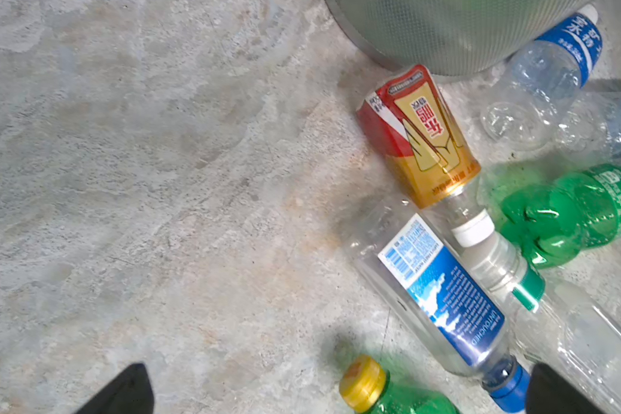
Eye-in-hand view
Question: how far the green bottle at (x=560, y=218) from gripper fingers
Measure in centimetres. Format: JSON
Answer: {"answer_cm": 27.1}

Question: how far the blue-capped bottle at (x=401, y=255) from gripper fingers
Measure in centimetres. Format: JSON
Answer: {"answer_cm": 18.1}

